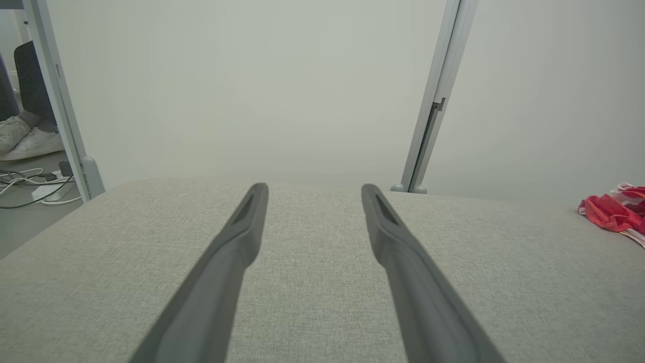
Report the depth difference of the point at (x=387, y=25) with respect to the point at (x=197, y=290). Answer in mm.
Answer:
roughly 504 millimetres
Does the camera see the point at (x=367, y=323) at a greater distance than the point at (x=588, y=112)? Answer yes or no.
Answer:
no
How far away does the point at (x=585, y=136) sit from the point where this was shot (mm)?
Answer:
roughly 663 millimetres
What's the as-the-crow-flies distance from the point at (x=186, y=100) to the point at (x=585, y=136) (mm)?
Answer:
roughly 1105 millimetres
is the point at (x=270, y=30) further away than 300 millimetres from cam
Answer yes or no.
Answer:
yes
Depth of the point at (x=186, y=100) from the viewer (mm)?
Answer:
roughly 649 millimetres
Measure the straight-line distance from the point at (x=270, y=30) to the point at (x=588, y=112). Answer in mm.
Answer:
roughly 861 millimetres
